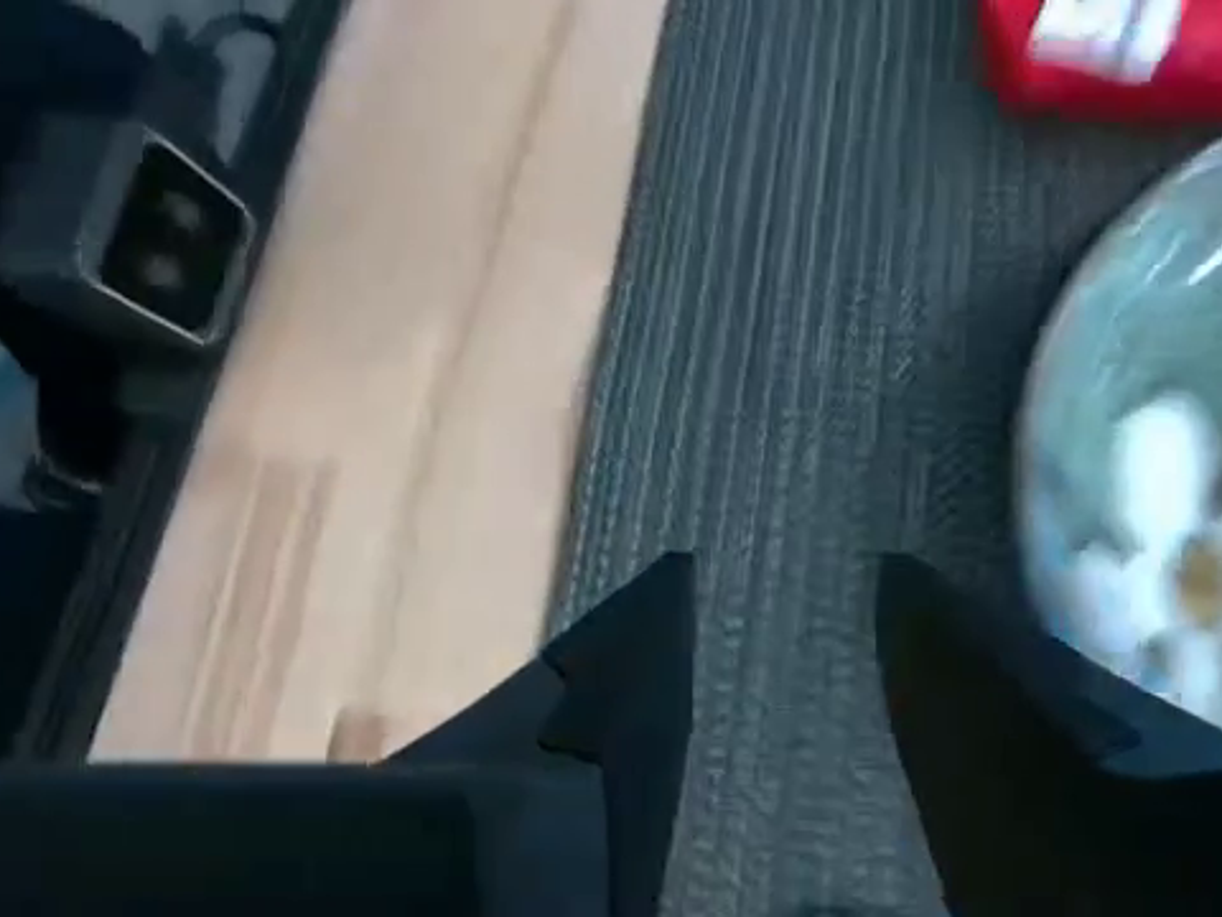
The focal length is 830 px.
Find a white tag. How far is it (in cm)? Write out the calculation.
Pixel: (1093, 47)
Endpoints: (1029, 42), (1172, 42)
Size in the image = 1172 - 1029 = 143 px
Physical size ≈ 3.9 cm
Distance = focal length * physical size / size in the image = 830 * 3.9 / 143 = 22.6 cm
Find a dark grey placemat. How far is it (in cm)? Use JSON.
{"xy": [866, 220], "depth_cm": 23.4}
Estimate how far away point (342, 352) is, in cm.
23.2
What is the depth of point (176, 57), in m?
0.247
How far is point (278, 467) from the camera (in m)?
0.223
